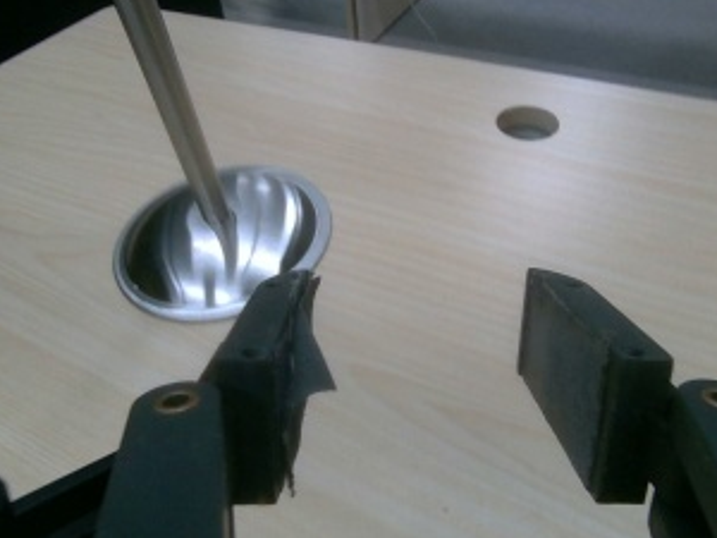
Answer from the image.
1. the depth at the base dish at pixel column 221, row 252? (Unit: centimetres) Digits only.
34.1
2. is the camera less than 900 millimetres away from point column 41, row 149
Yep
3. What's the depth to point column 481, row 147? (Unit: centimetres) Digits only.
40.5
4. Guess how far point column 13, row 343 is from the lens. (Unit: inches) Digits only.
12.6
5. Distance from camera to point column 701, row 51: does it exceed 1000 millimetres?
Yep
